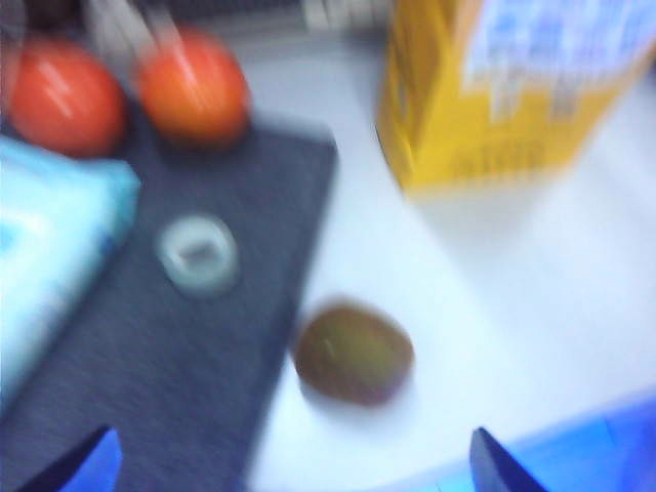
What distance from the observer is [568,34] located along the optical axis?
26.1 cm

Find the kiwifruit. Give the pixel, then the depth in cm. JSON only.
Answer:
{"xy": [355, 351], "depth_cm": 25.5}

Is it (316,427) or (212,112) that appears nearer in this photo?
(316,427)

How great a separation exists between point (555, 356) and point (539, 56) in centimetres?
18.9

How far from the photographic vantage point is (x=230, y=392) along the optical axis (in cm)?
26.5

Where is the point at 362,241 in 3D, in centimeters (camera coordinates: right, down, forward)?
(1.9, -0.4, 35.1)

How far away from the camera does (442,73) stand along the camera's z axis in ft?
0.896

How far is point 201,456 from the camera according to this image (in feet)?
0.810

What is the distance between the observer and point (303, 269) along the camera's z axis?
0.324m

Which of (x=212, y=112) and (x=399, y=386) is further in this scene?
(x=212, y=112)

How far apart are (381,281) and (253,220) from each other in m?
0.101

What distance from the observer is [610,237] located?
363mm

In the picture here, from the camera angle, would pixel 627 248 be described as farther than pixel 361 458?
Yes

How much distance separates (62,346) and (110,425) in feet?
0.190

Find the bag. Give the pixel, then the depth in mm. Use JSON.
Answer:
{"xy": [513, 92], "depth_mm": 301}

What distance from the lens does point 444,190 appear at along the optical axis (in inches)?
15.02

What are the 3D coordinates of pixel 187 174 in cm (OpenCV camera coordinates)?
(-11.2, -5.4, 34.8)

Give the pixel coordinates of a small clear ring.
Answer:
[199,253]

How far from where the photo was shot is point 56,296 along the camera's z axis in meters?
0.265

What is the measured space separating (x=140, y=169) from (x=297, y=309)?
0.522ft
